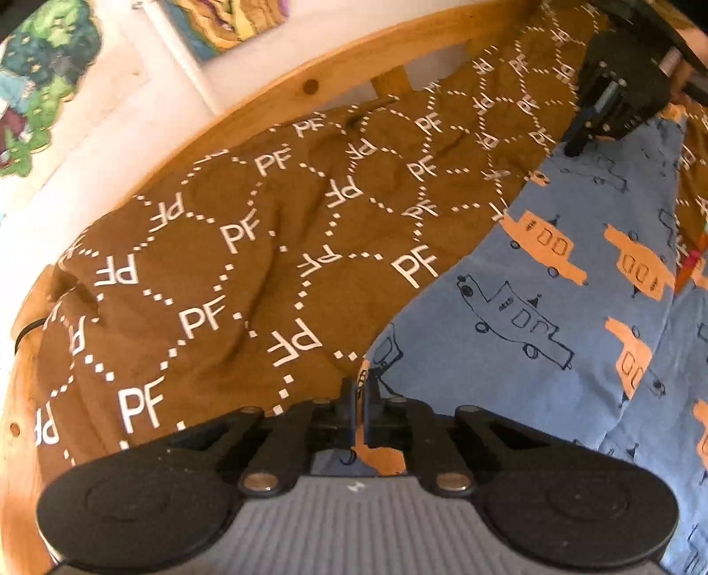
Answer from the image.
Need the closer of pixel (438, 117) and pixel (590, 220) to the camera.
pixel (590, 220)
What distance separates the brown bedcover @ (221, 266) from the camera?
21.4cm
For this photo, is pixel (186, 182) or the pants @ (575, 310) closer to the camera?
the pants @ (575, 310)
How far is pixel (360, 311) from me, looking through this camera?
20.4cm
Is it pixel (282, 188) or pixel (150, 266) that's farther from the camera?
pixel (282, 188)
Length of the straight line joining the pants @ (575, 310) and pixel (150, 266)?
30.6cm
